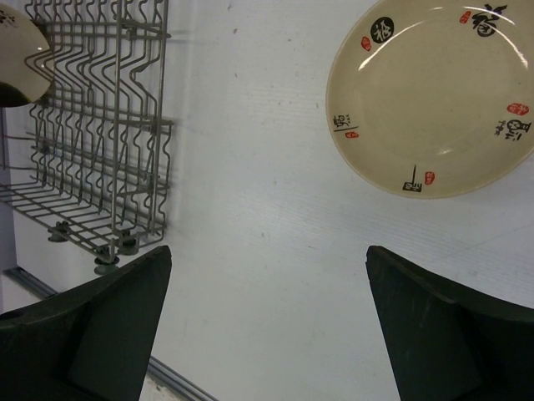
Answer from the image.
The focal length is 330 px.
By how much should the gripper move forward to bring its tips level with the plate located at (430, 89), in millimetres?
Along the gripper's pointing direction, the plate located at (430, 89) lies ahead of the fingertips by 144 millimeters.
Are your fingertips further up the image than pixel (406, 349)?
Yes.
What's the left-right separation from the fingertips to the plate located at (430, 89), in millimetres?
The side offset from the fingertips to the plate located at (430, 89) works out to 123 millimeters right.
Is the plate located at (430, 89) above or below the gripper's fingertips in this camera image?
In the camera image, the plate located at (430, 89) is above the gripper's fingertips.
